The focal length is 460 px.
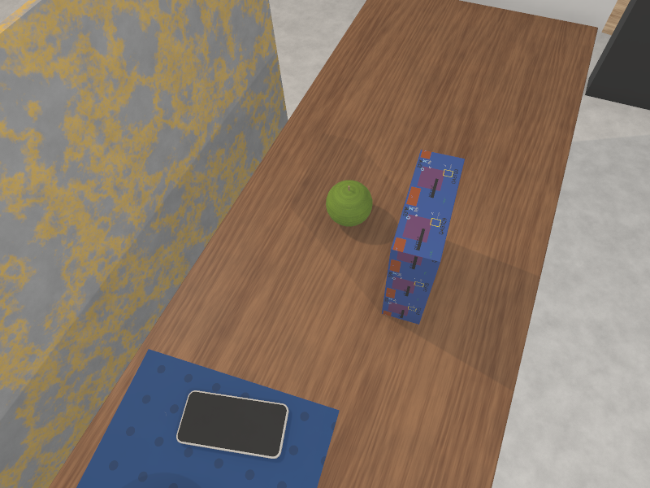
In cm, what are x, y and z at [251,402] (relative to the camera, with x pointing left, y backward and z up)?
(10.3, -64.4, -22.0)

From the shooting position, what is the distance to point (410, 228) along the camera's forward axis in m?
0.554

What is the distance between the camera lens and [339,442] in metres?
0.619

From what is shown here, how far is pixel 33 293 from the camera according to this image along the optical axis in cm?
91.3

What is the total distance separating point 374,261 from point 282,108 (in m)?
1.096

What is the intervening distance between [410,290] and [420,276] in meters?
0.045

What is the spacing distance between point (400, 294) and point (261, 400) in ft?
0.802

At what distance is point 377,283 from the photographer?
73.7 centimetres

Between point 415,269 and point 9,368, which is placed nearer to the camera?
point 415,269

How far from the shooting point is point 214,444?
0.618m

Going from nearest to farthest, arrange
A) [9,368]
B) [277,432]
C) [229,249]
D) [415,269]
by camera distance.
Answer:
[415,269] < [277,432] < [229,249] < [9,368]

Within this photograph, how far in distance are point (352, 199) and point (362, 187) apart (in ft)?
0.107

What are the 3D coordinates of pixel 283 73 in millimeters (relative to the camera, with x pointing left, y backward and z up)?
(182, -2051, 757)

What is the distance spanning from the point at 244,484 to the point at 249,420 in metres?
0.077

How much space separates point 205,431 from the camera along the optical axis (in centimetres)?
62.7

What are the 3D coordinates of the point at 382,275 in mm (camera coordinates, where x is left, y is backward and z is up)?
(-92, -744, -50)

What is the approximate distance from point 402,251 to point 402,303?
0.141 metres

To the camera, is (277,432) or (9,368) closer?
(277,432)

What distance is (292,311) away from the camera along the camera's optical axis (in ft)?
2.363

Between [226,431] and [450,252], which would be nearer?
[226,431]

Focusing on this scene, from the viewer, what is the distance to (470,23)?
106.7 centimetres

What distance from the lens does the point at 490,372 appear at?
0.657 meters

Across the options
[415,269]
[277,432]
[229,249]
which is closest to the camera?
[415,269]
